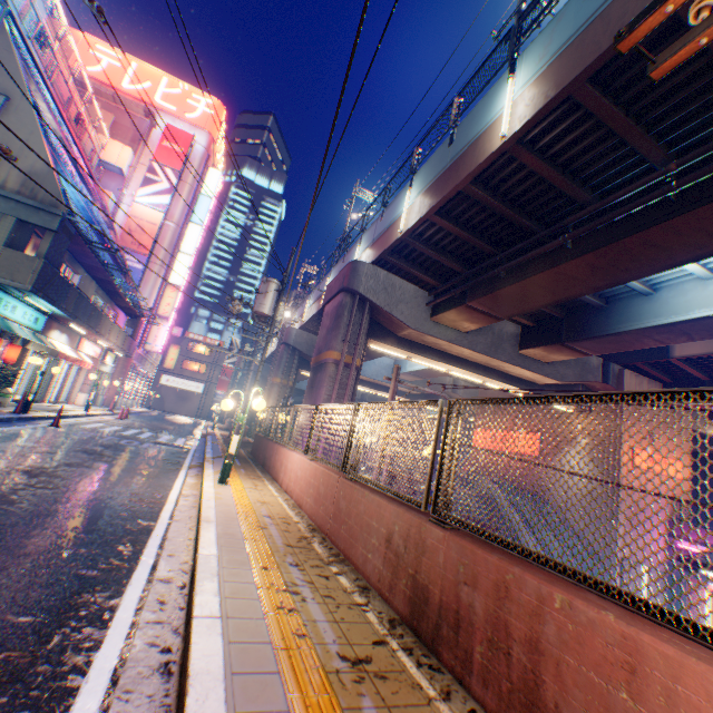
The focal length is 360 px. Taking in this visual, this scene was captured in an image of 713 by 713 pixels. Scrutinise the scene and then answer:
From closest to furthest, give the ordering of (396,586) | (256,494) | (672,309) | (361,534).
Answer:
1. (396,586)
2. (361,534)
3. (256,494)
4. (672,309)

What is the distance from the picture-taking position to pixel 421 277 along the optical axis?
1589cm

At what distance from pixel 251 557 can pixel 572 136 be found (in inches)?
423

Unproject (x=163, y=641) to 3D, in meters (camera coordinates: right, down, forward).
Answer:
(-1.53, 2.26, 2.83)

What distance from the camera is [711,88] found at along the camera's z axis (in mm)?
6859

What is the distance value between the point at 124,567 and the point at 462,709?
3.57m

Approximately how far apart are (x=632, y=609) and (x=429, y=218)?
1193 centimetres

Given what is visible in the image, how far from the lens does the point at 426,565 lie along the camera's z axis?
3449 mm

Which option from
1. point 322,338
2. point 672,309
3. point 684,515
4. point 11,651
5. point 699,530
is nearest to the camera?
point 11,651

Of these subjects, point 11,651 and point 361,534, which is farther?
point 361,534

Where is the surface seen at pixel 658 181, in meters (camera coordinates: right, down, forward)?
(7.17, -4.16, 8.45)

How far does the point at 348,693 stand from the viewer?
2.41 m

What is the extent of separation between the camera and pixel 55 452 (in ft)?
29.0

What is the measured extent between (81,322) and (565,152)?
20.4 meters

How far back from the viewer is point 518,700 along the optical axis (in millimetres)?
2289

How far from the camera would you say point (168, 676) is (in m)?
2.47

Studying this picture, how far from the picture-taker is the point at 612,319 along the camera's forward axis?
1427cm

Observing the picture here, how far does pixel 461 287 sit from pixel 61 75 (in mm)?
27480

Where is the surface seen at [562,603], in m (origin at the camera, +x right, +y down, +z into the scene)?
(1.28, 1.53, 2.21)

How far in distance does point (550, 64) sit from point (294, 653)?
36.6ft

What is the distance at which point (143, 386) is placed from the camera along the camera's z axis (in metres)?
42.2

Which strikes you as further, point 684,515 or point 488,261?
point 684,515
